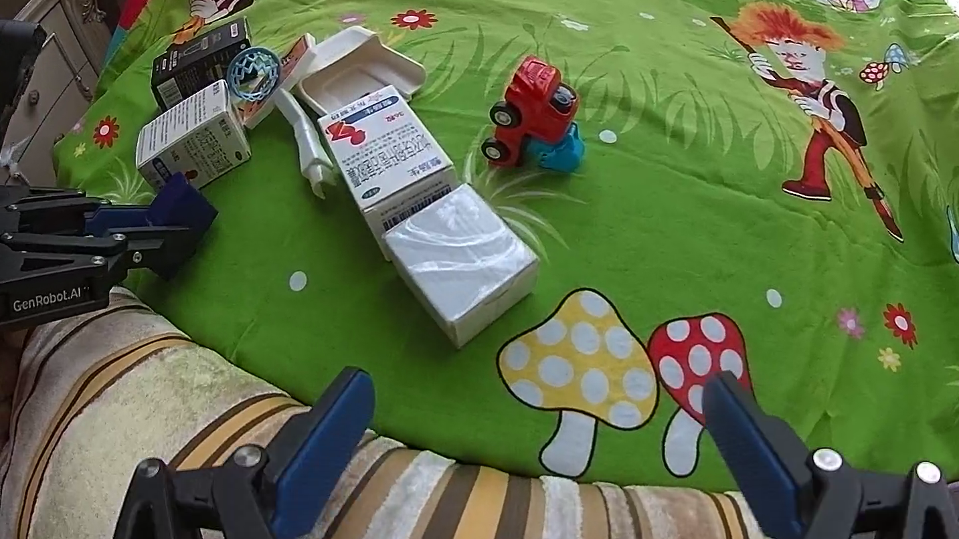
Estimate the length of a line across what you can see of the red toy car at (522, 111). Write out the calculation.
Real size ≈ 3.6 cm
Endpoints: (492, 106), (573, 121)
Apparent size = √((573 − 492)² + (121 − 106)²) = 82 px
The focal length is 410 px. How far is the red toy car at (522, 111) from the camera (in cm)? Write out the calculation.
Distance from the camera = focal length × real size / apparent size = 410 × 3.6 / 82 = 18.0 cm
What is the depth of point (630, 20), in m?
0.294
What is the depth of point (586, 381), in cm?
15.5
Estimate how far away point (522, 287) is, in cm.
15.6
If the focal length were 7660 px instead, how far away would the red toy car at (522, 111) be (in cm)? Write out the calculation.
Distance from the camera = focal length × real size / apparent size = 7660 × 3.6 / 82 = 336.3 cm
